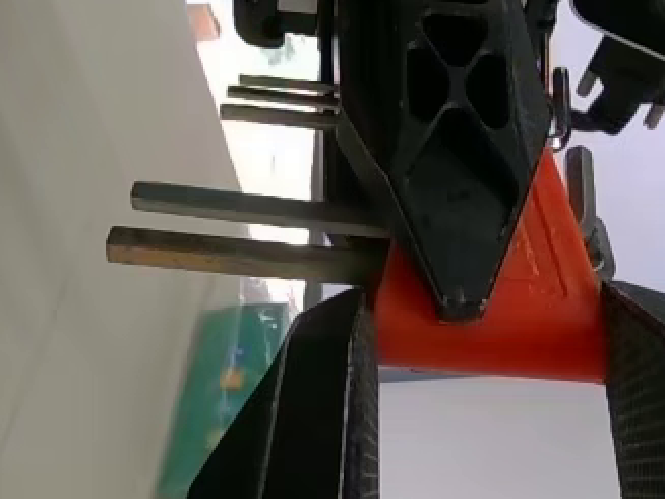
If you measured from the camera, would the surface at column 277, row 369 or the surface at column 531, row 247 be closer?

the surface at column 277, row 369

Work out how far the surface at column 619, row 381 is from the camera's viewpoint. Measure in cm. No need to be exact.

9 centimeters

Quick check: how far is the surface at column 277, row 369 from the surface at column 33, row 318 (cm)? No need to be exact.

35 centimeters

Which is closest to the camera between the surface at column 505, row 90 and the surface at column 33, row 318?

the surface at column 505, row 90

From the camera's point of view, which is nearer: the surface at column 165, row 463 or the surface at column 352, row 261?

the surface at column 352, row 261

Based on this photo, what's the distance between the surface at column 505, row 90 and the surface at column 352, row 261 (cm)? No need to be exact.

3 centimeters

